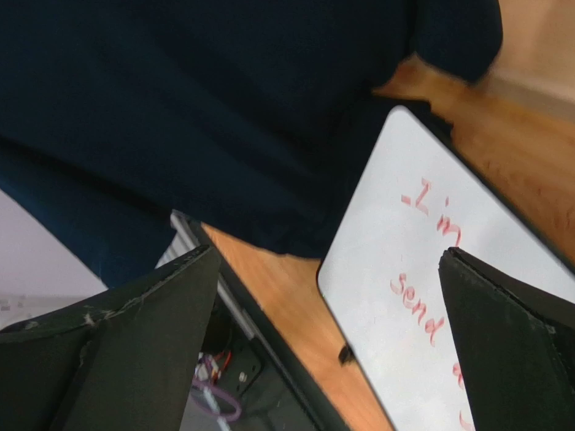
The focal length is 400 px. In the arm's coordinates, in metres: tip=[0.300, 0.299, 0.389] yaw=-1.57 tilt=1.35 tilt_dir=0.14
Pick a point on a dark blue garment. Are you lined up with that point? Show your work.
Dark blue garment: at (104, 65)
Spot straight below the gripper: (496, 342)
Gap right in the image ≈ -0.198 m
Gap up in the image ≈ 0.185 m
Image right, in the arm's axes = (cos(yaw), sin(yaw)) = (cos(-1.57), sin(-1.57)) = (0.001, -1.000)
Image up, in the arm's axes = (-sin(yaw), cos(yaw)) = (1.000, 0.001)
Move = gap right × image right + gap up × image up = -0.198 × (0.001, -1.000) + 0.185 × (1.000, 0.001) = (0.185, 0.198) m
New position = tip + move = (0.300, 0.299) + (0.185, 0.198) = (0.485, 0.497) m
Distance to move = √(0.185² + 0.198²) = 0.271 m
Lined up (within 0.02 m)? 0.271 ≥ 0.02, so no
